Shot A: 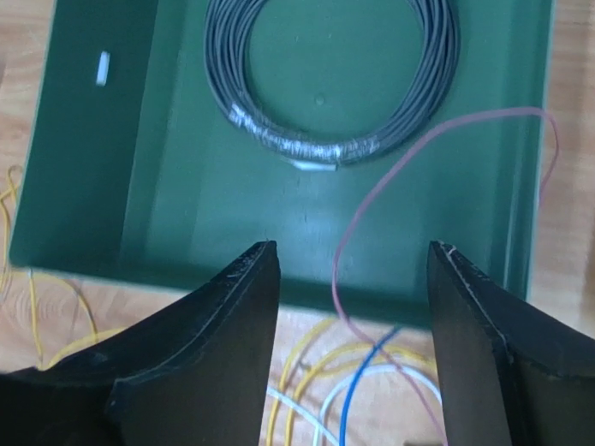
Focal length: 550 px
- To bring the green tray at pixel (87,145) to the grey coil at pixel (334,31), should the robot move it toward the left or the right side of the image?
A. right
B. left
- A
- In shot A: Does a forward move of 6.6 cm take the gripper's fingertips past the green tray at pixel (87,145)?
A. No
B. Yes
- A
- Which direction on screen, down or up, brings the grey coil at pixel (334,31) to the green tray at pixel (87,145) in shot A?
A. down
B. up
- A
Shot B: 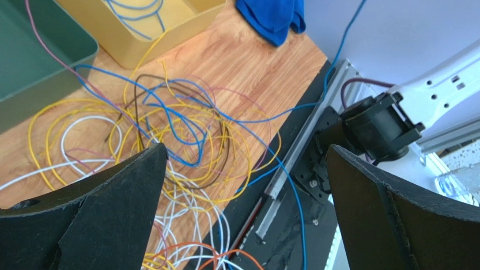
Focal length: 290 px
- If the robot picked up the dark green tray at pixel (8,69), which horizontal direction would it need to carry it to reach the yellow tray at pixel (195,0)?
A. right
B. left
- A
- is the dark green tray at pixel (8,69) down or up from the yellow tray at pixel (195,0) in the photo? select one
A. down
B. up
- A
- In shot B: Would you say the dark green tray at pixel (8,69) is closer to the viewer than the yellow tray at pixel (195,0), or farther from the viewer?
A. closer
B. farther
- A
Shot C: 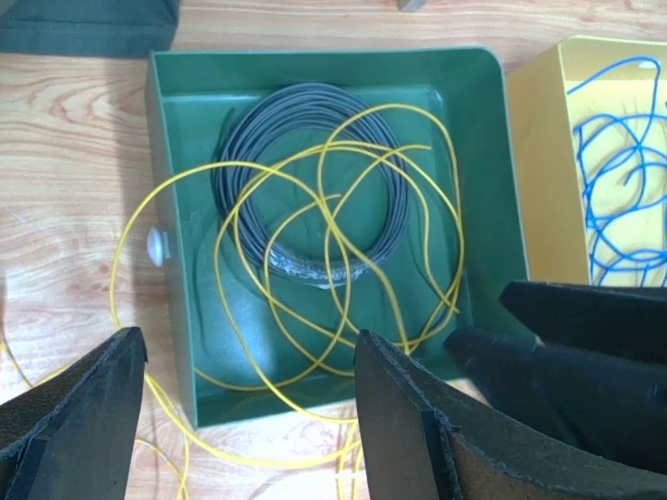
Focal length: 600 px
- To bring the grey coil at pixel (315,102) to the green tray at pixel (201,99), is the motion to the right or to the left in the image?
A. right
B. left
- B
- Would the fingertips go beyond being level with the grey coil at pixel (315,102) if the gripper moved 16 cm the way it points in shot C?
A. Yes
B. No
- B
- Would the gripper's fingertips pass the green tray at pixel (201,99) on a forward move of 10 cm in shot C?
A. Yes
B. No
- B
